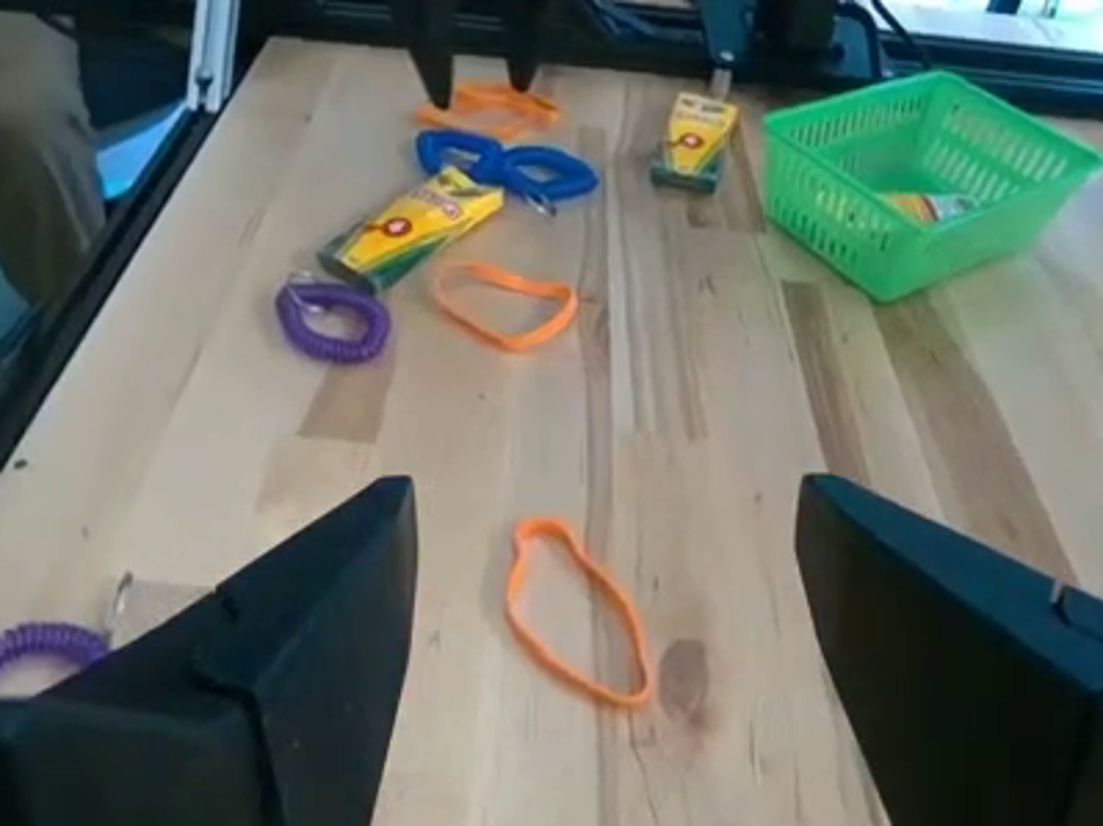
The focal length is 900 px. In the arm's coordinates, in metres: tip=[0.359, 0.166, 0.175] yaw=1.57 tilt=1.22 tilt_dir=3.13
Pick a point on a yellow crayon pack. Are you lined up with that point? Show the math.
Yellow crayon pack: at (446, 205)
Going straight down, the gripper lands: below the image
Error right in the image: about -0.054 m
Error up in the image: about 0.320 m
Image right, in the arm's axes = (cos(yaw), sin(yaw)) = (cos(1.57), sin(1.57)) = (0.001, 1.000)
Image up, in the arm's axes = (-sin(yaw), cos(yaw)) = (-1.000, 0.001)
Move = error right * image right + error up * image up = -0.054 * (0.001, 1.000) + 0.320 * (-1.000, 0.001) = (-0.320, -0.054) m
Target = tip + move = (0.359, 0.166) + (-0.320, -0.054) = (0.039, 0.112) m
Length of the move = sqrt((-0.320)^2 + (-0.054)^2) = 0.325 m
Lined up (within 0.02 m)? 0.325 >= 0.02, so no
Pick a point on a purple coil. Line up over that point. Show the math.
Purple coil: at (64, 642)
Going straight down, the gripper lands: below the image
Error right in the image: about -0.154 m
Error up in the image: about 0.080 m
Image right, in the arm's axes = (cos(yaw), sin(yaw)) = (cos(1.57), sin(1.57)) = (0.001, 1.000)
Image up, in the arm's axes = (-sin(yaw), cos(yaw)) = (-1.000, 0.001)
Move = error right * image right + error up * image up = -0.154 * (0.001, 1.000) + 0.080 * (-1.000, 0.001) = (-0.080, -0.154) m
Target = tip + move = (0.359, 0.166) + (-0.080, -0.154) = (0.279, 0.012) m
Length of the move = sqrt((-0.080)^2 + (-0.154)^2) = 0.174 m
Lined up already (within 0.02 m)? 0.174 >= 0.02, so no
